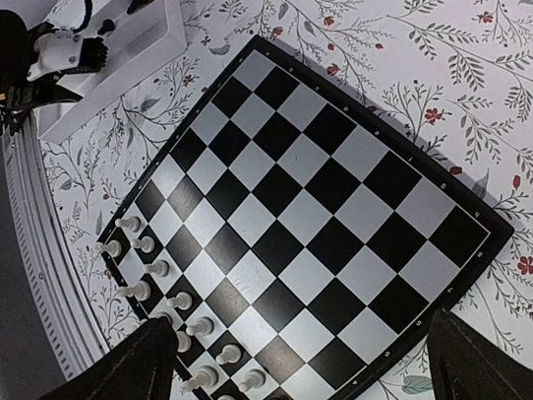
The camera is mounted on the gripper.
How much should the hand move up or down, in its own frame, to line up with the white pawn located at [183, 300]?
Down 5.0 inches

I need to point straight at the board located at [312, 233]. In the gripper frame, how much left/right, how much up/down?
Right 0.5 inches and down 2.5 inches

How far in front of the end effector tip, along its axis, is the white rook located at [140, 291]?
5.4 inches

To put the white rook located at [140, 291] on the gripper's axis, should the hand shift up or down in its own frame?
Down

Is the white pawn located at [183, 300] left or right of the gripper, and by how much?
Left 3.8 inches

